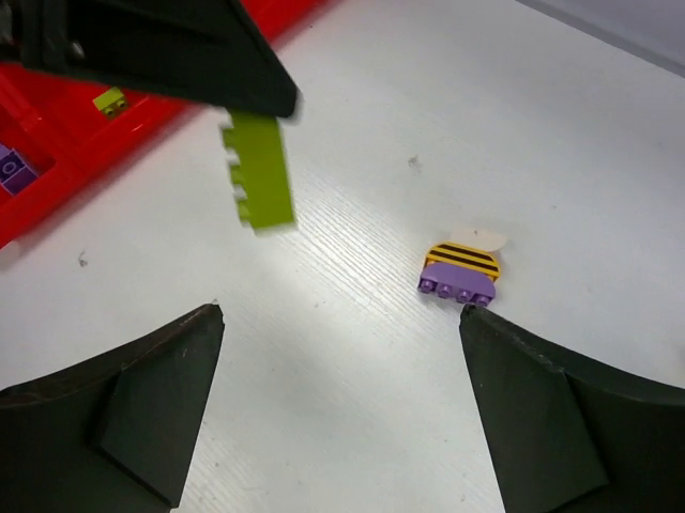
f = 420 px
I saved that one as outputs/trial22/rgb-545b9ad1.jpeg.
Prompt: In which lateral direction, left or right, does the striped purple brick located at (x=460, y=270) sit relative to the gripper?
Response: right

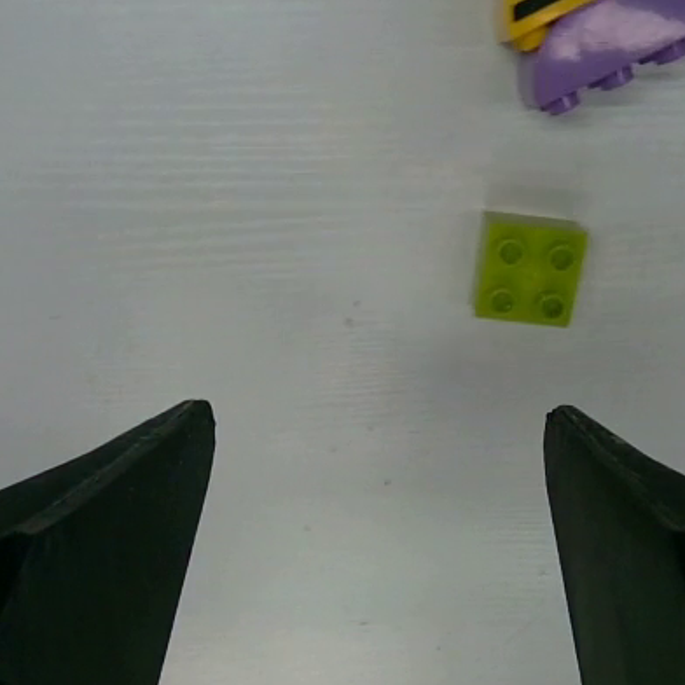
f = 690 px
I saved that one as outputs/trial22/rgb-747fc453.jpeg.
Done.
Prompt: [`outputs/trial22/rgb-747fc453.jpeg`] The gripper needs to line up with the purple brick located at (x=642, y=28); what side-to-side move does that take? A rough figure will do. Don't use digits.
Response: seven centimetres to the right

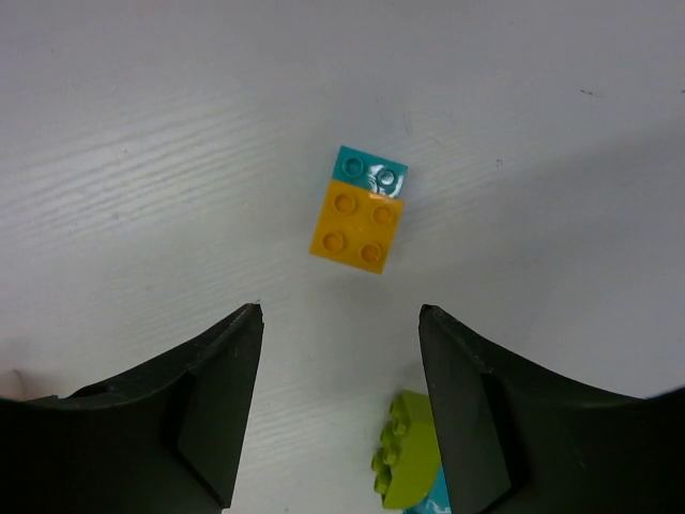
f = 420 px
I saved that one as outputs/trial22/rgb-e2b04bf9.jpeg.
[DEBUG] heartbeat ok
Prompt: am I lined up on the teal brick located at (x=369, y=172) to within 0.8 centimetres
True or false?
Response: false

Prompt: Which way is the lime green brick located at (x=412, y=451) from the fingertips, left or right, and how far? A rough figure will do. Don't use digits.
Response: three centimetres to the right

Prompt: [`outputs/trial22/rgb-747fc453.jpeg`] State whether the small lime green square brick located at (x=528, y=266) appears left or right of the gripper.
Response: right

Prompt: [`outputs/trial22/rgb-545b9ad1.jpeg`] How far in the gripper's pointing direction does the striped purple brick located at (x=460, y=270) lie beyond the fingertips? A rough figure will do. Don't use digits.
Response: fourteen centimetres

